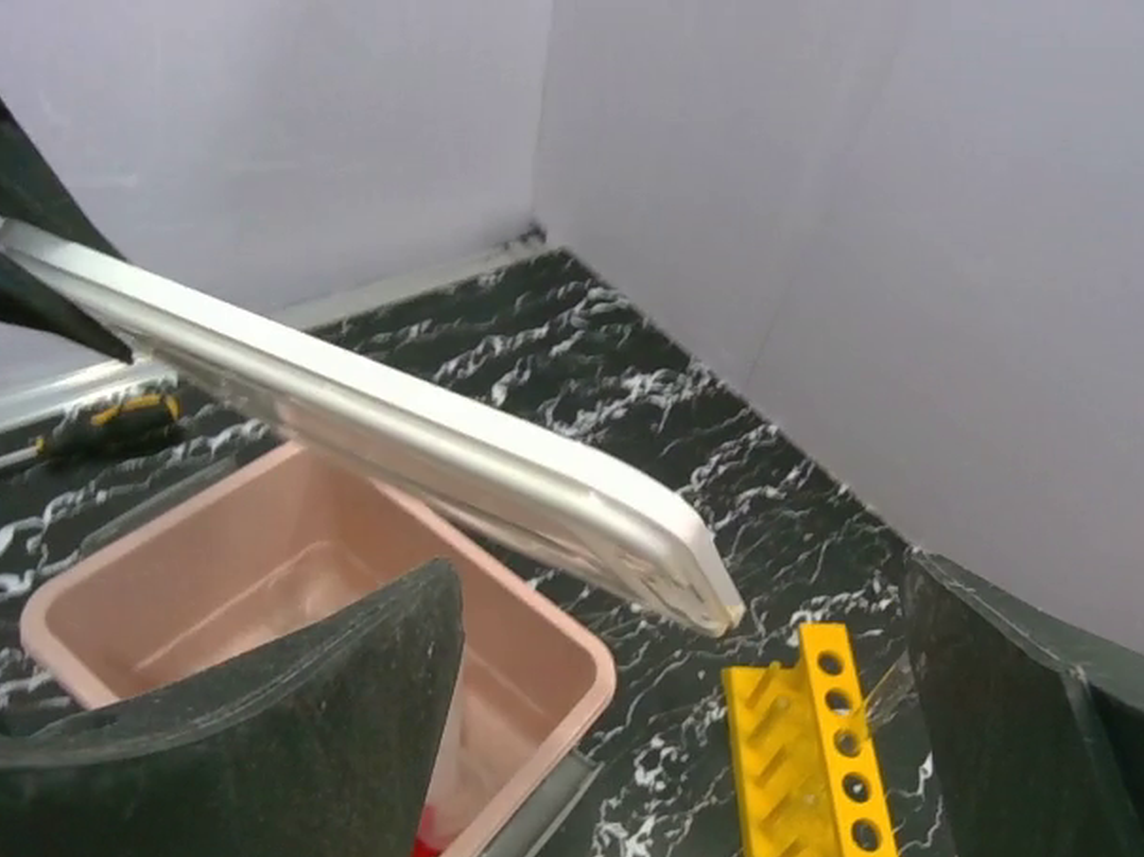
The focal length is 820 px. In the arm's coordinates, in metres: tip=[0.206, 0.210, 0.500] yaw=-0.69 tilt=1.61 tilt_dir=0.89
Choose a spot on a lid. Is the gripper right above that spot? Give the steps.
Lid: at (507, 477)
Spot straight below the gripper: below the image
Error right in the image ~ -0.031 m
Error up in the image ~ 0.065 m
Image right, in the arm's axes = (cos(yaw), sin(yaw)) = (cos(-0.69), sin(-0.69)) = (0.771, -0.637)
Image up, in the arm's axes = (-sin(yaw), cos(yaw)) = (0.637, 0.771)
Move = error right * image right + error up * image up = -0.031 * (0.771, -0.637) + 0.065 * (0.637, 0.771) = (0.018, 0.070) m
Goal = tip + move = (0.206, 0.210) + (0.018, 0.070) = (0.224, 0.280) m
Distance to move = sqrt(0.018**2 + 0.070**2) = 0.072 m
Lined up (within 0.02 m)? 0.072 >= 0.02, so no
